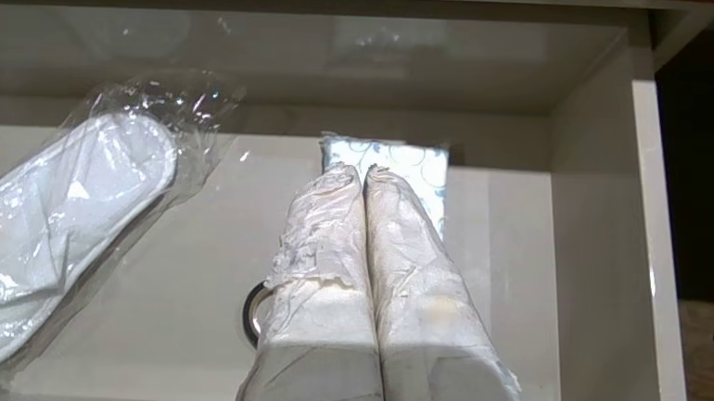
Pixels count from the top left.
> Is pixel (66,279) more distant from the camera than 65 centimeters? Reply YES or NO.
NO.
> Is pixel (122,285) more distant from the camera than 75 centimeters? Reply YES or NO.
NO.
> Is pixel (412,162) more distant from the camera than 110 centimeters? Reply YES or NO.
NO.
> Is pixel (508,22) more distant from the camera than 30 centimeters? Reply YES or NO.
YES.
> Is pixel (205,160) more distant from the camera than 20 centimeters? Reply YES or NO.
YES.
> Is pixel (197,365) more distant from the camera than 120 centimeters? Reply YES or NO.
NO.
